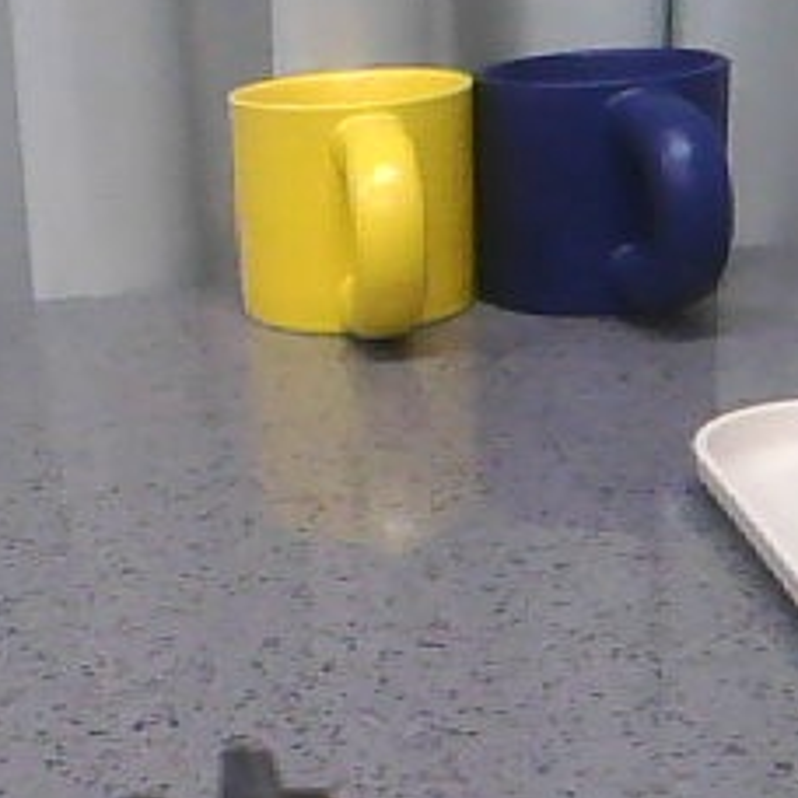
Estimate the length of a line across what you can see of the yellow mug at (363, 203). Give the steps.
Actual size: about 8.5 cm
Opposite edges: (236, 203), (470, 203)
Size in pixels = 470 - 236 = 234 px
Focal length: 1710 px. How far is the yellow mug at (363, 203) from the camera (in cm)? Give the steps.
Distance from the camera = focal length * actual size / size in pixels = 1710 * 8.5 / 234 = 62.1 cm
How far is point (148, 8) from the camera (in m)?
0.677
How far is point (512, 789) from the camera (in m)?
0.314
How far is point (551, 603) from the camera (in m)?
0.388
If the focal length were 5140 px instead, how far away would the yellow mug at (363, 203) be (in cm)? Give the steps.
Distance from the camera = focal length * actual size / size in pixels = 5140 * 8.5 / 234 = 186.7 cm
